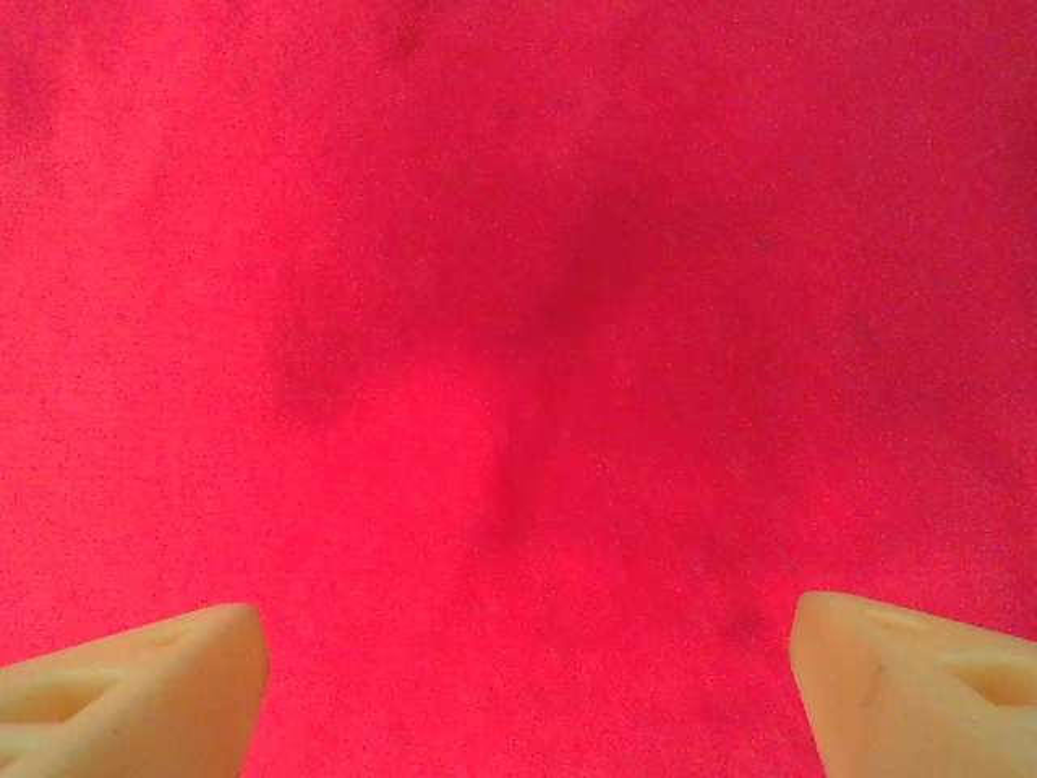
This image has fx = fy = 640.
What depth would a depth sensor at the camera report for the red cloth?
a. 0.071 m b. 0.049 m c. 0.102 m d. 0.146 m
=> d
